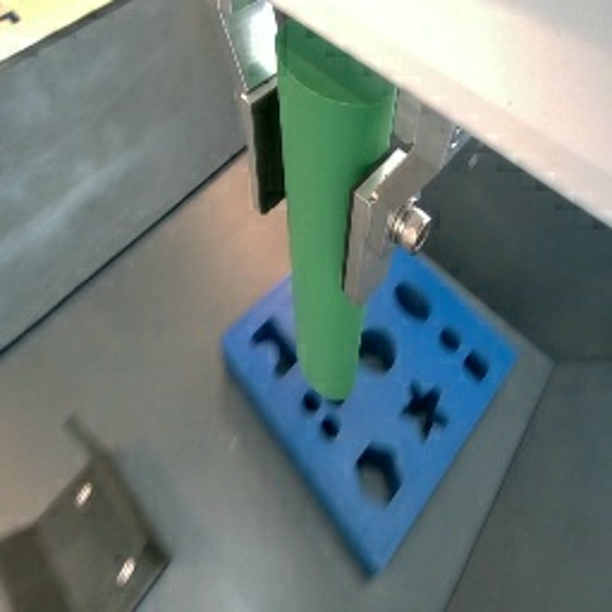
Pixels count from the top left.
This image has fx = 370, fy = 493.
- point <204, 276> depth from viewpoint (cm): 49.9
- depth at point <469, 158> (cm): 43.4
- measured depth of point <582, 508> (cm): 32.4
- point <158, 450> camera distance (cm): 40.3
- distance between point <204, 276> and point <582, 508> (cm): 44.4
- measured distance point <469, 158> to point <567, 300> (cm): 16.2
